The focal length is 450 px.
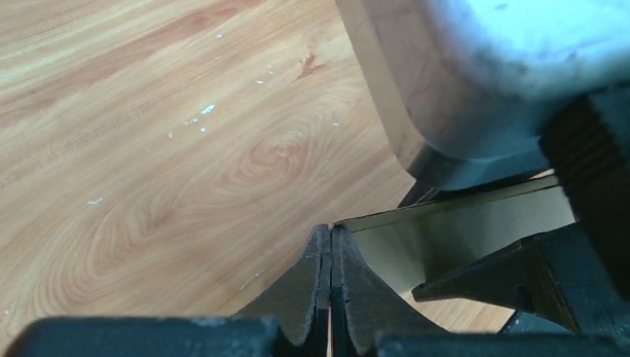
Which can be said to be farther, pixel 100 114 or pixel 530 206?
pixel 100 114

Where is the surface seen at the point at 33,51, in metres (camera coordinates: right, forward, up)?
(-0.154, 0.249, 0.069)

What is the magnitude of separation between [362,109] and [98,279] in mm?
181

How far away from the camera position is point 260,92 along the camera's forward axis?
0.908 ft

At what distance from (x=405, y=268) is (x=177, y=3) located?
0.727ft

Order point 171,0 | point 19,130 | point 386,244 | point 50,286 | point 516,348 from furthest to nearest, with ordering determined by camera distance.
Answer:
point 171,0 → point 19,130 → point 50,286 → point 386,244 → point 516,348

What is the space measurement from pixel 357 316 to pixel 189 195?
181 millimetres

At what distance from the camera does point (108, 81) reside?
254 mm

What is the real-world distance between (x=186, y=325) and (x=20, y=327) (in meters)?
0.213

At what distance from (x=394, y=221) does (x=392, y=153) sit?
4.96 inches

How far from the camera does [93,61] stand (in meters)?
0.256

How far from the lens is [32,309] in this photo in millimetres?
204

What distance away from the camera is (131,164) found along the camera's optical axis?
24.0 centimetres

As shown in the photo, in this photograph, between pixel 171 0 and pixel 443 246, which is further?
pixel 171 0

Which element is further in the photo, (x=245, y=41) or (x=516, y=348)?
(x=245, y=41)

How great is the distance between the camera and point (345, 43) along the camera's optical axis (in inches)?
12.17

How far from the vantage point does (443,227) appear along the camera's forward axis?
16.7 cm

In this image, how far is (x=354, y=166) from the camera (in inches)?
10.83

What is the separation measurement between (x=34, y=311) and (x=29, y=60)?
13.4 centimetres

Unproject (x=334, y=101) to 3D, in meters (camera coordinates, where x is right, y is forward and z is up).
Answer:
(0.013, 0.289, 0.050)

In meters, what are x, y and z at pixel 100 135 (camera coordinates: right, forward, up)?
(-0.114, 0.241, 0.023)

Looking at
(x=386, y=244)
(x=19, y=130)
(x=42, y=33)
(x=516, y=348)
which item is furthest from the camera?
(x=42, y=33)

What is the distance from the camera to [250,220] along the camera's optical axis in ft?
0.805
